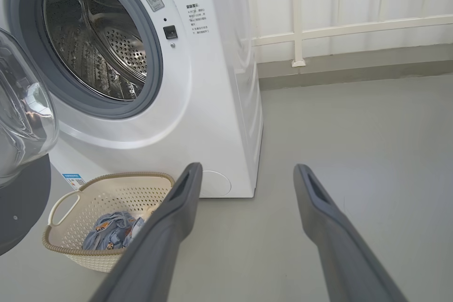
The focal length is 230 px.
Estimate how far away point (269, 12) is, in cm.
110.1
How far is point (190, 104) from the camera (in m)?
0.468
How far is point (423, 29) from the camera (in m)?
1.094
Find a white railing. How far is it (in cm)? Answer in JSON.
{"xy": [300, 35], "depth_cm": 110.0}
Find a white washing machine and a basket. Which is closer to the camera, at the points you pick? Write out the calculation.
White washing machine: pixel (157, 100), depth ≈ 49.8 cm
Basket: pixel (133, 191), depth ≈ 64.5 cm
Compare the depths: 49.8 < 64.5
Closer to the camera: white washing machine
